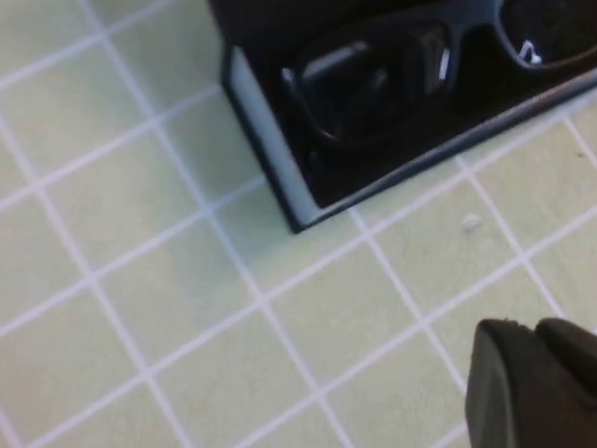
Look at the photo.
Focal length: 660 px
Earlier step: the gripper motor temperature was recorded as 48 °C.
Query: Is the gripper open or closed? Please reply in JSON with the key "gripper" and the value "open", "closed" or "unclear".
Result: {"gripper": "unclear"}
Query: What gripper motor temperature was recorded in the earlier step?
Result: The recorded gripper motor temperature was 48 °C.
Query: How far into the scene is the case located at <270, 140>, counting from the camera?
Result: 24.2 centimetres
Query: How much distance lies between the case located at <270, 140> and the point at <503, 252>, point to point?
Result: 10.2 centimetres
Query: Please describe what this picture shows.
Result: The picture shows a pair of dark glasses in an open black box on a pale tiled surface, with part of a dark gripper at the lower right.
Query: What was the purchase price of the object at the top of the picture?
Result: The photo cannot show this.
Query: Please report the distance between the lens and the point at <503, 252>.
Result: 26.4 centimetres
